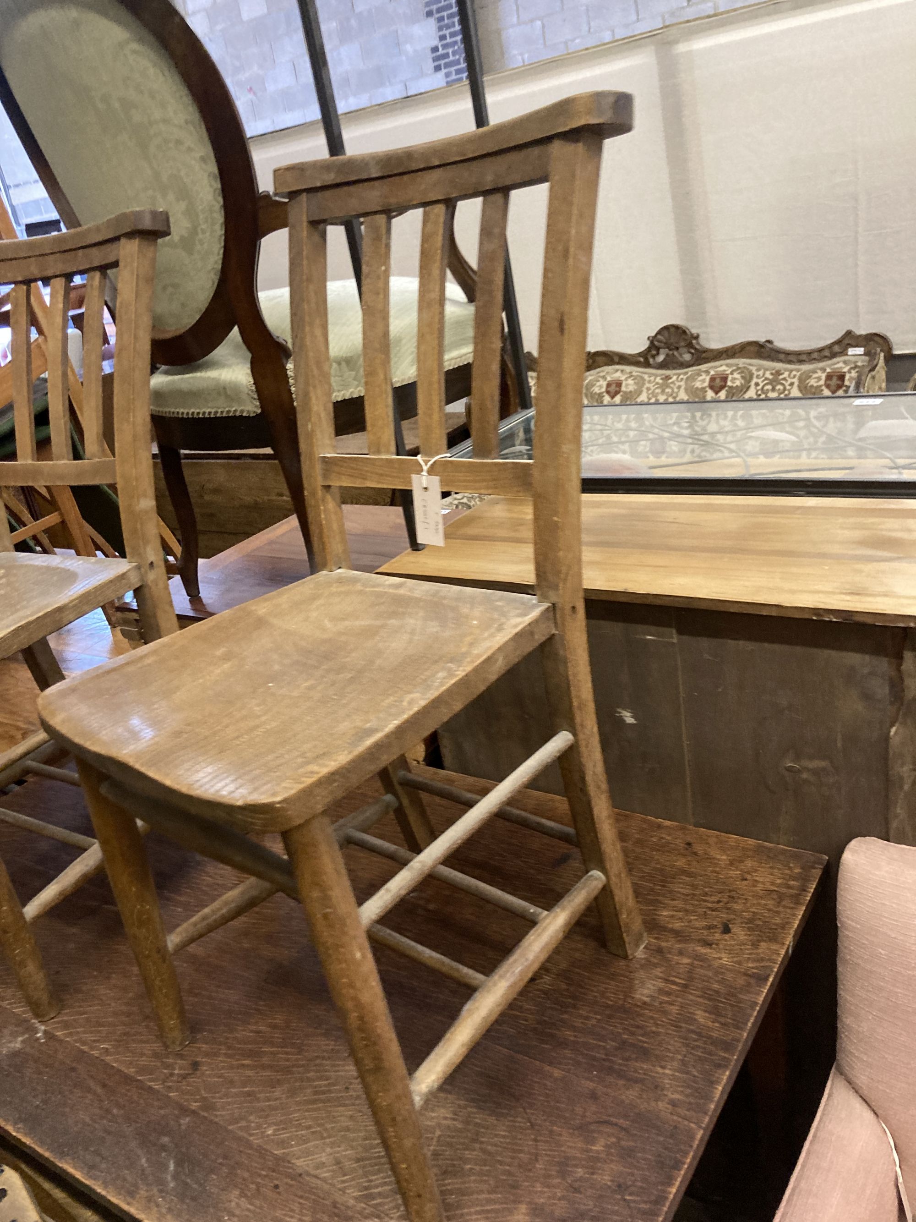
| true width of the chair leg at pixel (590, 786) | 4.1 centimeters |
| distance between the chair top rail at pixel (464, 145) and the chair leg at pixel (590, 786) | 62.0 centimeters |
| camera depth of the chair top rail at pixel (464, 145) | 108.1 centimeters |
